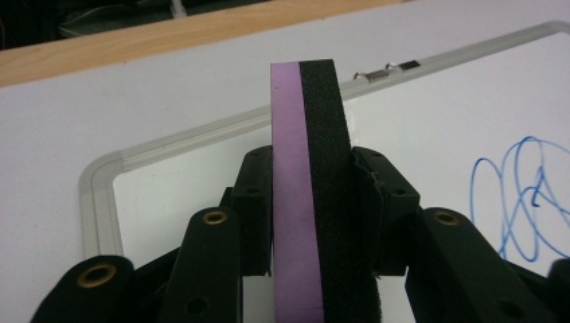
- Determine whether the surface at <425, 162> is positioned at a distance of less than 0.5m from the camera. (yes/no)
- yes
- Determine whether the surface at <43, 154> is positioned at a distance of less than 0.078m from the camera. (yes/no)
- no
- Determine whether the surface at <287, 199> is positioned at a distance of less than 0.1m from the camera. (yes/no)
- yes
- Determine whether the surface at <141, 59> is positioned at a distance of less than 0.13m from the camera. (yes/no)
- no
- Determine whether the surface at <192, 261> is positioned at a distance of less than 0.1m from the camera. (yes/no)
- yes
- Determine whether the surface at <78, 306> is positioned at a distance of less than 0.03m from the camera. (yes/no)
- no
